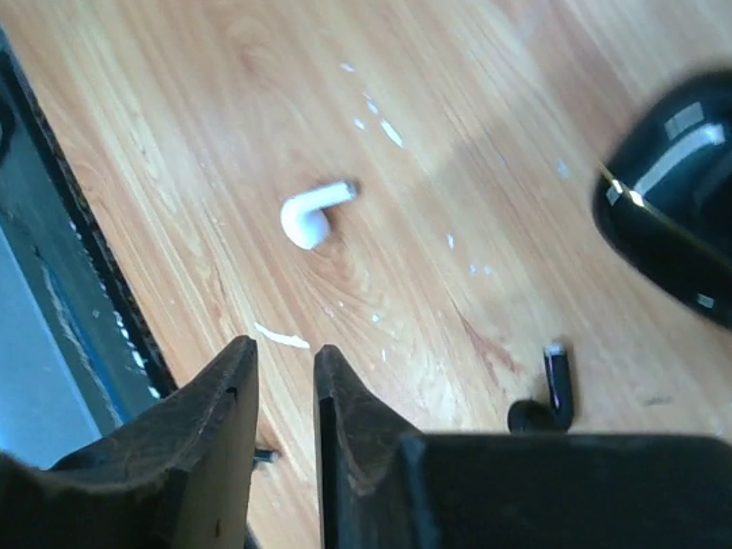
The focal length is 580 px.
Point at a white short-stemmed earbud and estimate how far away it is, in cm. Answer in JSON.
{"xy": [302, 217], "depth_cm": 20.6}
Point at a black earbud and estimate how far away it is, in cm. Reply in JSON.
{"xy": [534, 415], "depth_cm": 16.5}
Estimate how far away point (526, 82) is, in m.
0.15
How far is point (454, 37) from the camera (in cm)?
15.9
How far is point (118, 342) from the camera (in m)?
0.38
